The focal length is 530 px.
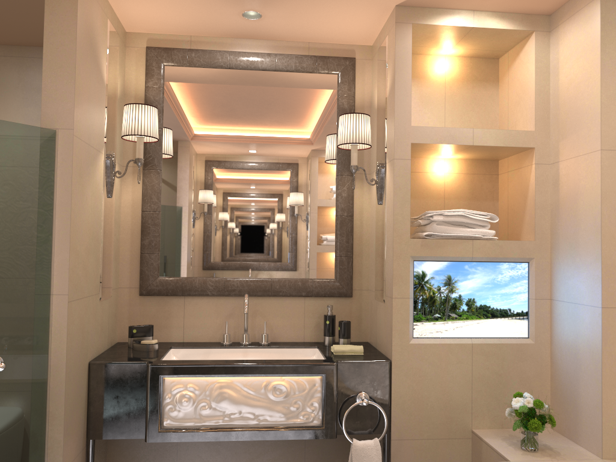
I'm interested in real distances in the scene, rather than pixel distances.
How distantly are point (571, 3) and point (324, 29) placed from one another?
1.16m

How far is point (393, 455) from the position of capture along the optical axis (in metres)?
2.41

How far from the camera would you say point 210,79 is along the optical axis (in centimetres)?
286

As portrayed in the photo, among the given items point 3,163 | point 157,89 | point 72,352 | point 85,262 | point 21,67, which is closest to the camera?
point 72,352

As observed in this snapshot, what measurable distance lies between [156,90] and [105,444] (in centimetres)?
180

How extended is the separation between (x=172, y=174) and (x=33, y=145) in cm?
251

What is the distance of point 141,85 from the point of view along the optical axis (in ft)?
9.32

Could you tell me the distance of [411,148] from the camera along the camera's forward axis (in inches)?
103

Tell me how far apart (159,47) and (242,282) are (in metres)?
1.32

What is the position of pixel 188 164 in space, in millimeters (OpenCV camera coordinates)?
(-634, -353, 2834)

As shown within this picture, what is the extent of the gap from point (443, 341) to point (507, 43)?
1.54 m

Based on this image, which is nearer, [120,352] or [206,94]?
[120,352]

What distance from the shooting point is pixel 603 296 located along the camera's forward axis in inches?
84.5

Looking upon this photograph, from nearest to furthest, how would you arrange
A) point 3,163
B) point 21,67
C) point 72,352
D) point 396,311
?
1. point 72,352
2. point 396,311
3. point 21,67
4. point 3,163

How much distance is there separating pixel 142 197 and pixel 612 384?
7.64ft

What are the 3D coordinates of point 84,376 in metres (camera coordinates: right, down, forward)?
(-0.94, 0.61, 2.25)

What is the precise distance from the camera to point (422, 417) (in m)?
2.43

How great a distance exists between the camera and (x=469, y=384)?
246 centimetres

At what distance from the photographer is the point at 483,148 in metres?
2.57

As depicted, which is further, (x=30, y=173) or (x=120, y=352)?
(x=30, y=173)

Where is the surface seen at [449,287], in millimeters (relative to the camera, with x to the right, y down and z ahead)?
(661, 265, 2488)

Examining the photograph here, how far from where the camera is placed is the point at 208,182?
2841 mm

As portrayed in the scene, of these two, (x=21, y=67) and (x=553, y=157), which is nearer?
(x=553, y=157)
